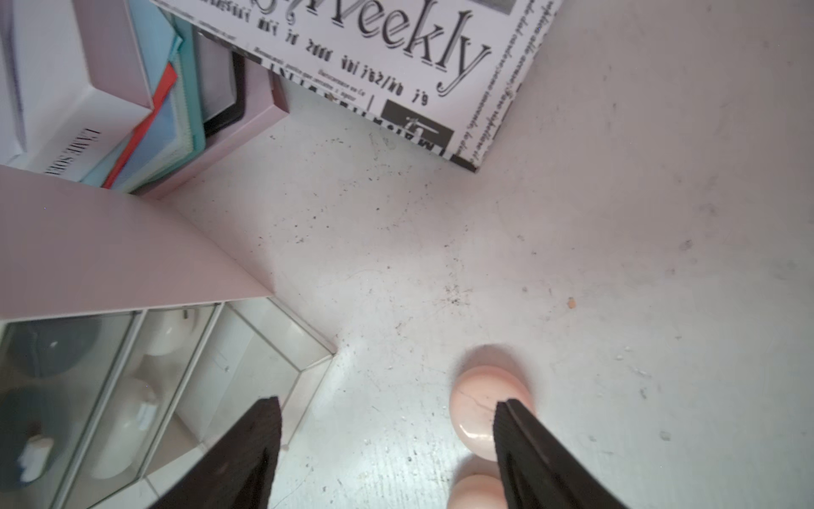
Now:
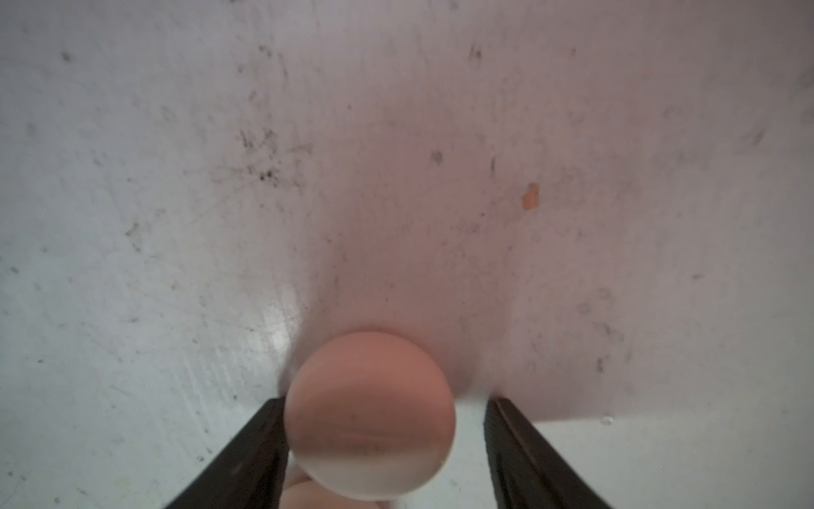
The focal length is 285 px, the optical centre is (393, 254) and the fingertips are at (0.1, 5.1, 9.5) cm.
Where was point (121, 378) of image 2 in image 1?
[378, 401]
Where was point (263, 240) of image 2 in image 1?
[452, 328]
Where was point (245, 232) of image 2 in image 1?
[444, 324]
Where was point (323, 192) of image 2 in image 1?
[477, 306]
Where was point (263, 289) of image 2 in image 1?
[450, 350]
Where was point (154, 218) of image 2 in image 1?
[407, 320]
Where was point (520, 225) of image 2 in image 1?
[569, 315]
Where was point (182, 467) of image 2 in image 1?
[398, 465]
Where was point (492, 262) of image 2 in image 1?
[560, 334]
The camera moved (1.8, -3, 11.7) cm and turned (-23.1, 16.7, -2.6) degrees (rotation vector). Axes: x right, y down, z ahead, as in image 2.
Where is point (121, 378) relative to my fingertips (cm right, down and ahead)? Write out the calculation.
In image 1: (378, 401)
Lens distortion: small
Without the rotation = (378, 401) rotated by (23.1, -16.7, 2.6) degrees = (293, 276)
Shift in x = 293 - 121 = 172 px
Pixels from centre = 293 - 393 = -100 px
Depth = (focal length * move right - pixels from centre * move ahead) / shift = (285 * 1.8 - (-100) * 11.7) / 172 = (513 - (-1170)) / 172 = 1683 / 172 = 9.8 cm
Right of the camera ~ -9.4 cm
Down from the camera ~ 4.0 cm
Offset = (right, down, depth) - fingertips = (-9.4, 4.0, 9.8) - (0.1, 5.1, 9.5) = (-9.5, -1.1, 0.3) cm
Between the fingers? no
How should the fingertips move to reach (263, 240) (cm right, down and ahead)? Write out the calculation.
In image 1: (452, 328)
Lens distortion: small
Without the rotation = (452, 328) rotated by (23.1, -16.7, 2.6) degrees = (366, 211)
Shift in x = 366 - 263 = 103 px
Pixels from centre = 366 - 393 = -27 px
Depth = (focal length * move right - pixels from centre * move ahead) / shift = (285 * 1.8 - (-27) * 11.7) / 103 = (513 - (-315.9)) / 103 = 828.9 / 103 = 8.0 cm
Right of the camera = (x - centre x) * depth / focal length = (263 - 393) * 8.0 / 285 = -3.6 cm
Down from the camera = (y - centre y) * depth / focal length = (240 - 254) * 8.0 / 285 = -0.4 cm
Offset = (right, down, depth) - fingertips = (-3.6, -0.4, 8.0) - (0.1, 5.1, 9.5) = (-3.7, -5.5, -1.5) cm
Between the fingers? no
